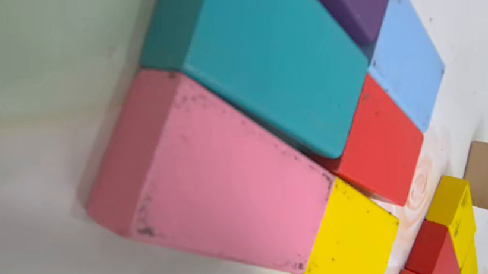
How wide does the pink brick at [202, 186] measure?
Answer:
roughly 2.7 centimetres
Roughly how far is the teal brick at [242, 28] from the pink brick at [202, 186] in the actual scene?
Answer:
roughly 2.9 centimetres
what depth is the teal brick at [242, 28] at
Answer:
roughly 7.6 centimetres
